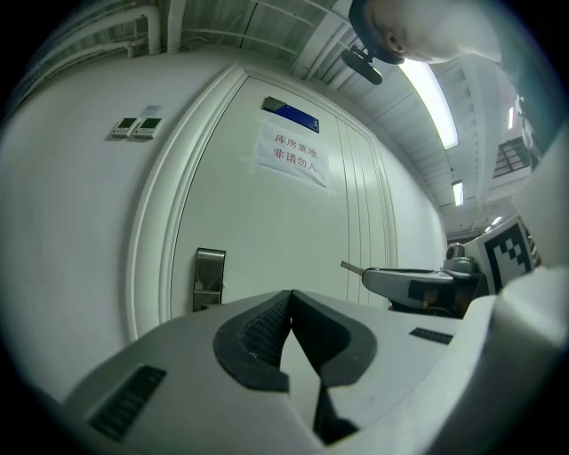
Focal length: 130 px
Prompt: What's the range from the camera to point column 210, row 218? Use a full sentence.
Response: The z-distance from the camera to point column 210, row 218 is 32.0 centimeters.

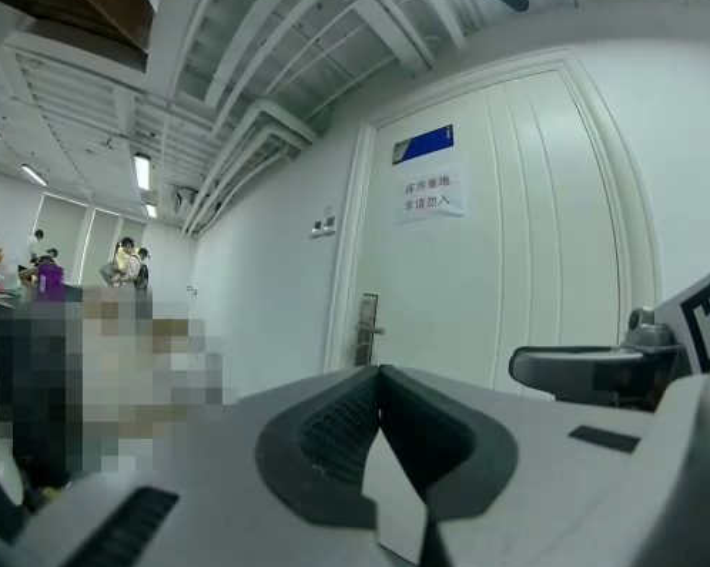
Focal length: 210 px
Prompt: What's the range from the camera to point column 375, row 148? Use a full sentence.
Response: The z-distance from the camera to point column 375, row 148 is 94.7 centimeters.

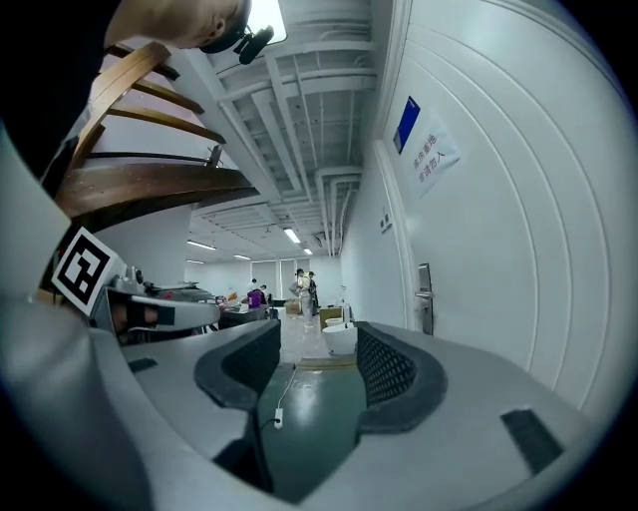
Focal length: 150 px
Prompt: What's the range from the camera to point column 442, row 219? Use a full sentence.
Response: The z-distance from the camera to point column 442, row 219 is 45.1 centimeters.

